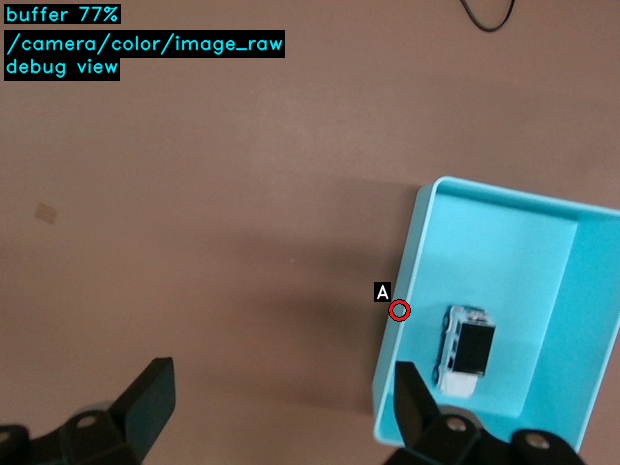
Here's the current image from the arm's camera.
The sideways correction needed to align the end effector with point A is 4.6 in right.
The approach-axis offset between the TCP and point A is 10.8 in.
